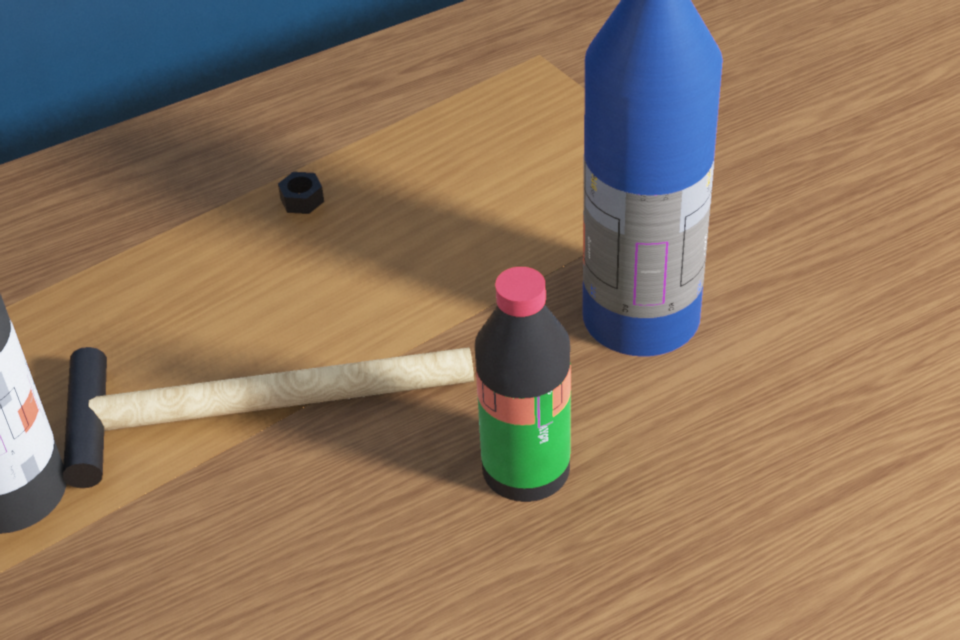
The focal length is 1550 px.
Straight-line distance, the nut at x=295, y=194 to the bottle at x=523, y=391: 14.4 inches.
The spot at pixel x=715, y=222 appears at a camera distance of 48.3 inches.
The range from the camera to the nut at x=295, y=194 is 49.0 inches.
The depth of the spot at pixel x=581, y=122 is 52.1 inches.
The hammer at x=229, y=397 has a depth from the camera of 42.8 inches.
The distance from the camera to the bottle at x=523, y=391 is 37.8 inches.
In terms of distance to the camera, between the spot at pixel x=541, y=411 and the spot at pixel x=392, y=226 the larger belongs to the spot at pixel x=392, y=226.
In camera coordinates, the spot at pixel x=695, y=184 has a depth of 40.4 inches.
